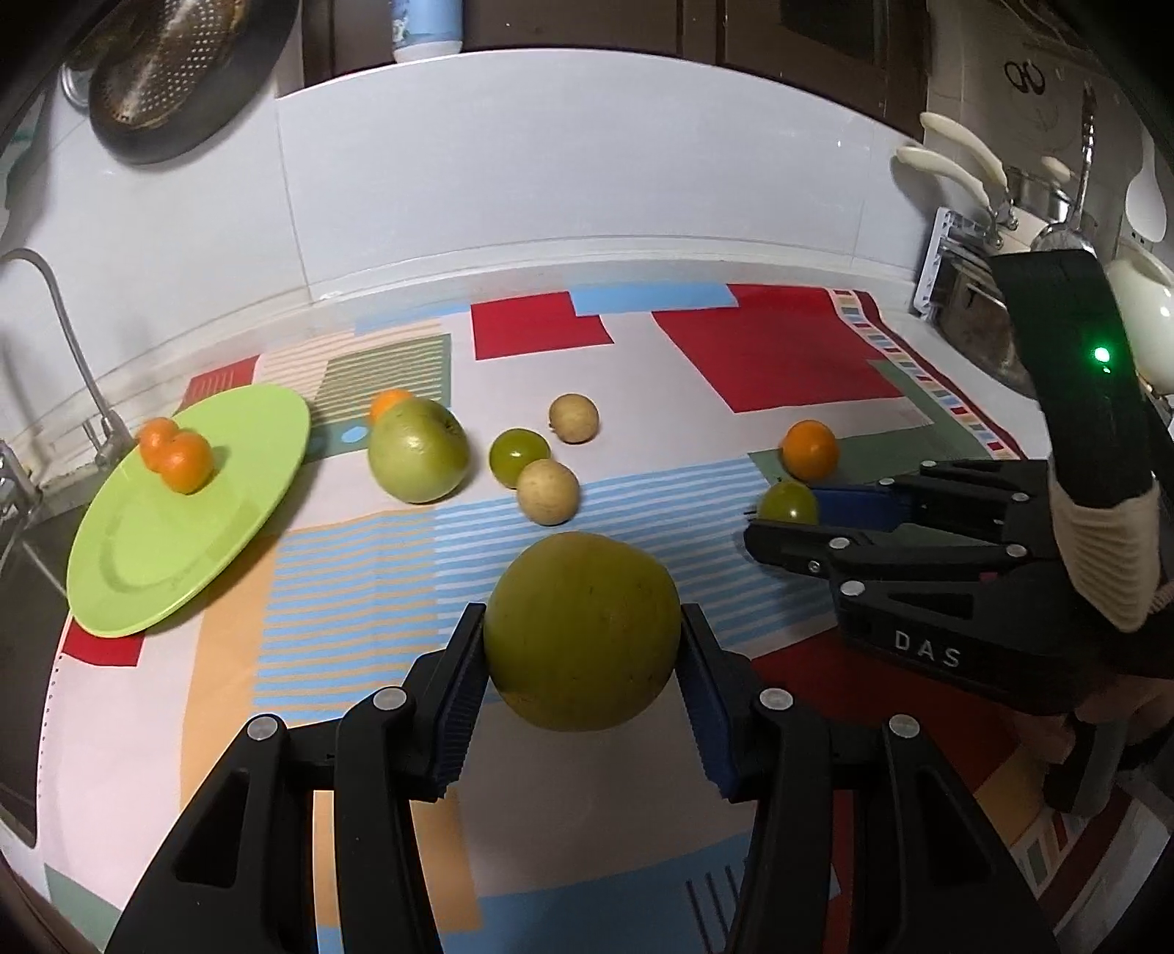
[request] If this image were rotated a full 360 degrees, on which side of the large yellow-green fruit at (585, 614) would the orange at (808, 452) be, right or left?
[reply] right
[request] Shove the large yellow-green fruit at (585, 614) toward the orange at (808, 452): does it go right or left in this picture?
[reply] right
